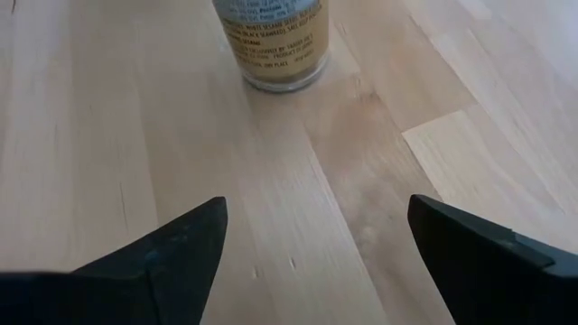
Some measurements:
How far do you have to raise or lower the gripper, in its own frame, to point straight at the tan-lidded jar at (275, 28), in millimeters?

up: 67 mm

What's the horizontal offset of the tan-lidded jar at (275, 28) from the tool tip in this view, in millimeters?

left: 17 mm

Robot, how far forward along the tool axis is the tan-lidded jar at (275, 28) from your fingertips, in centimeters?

6.3 cm

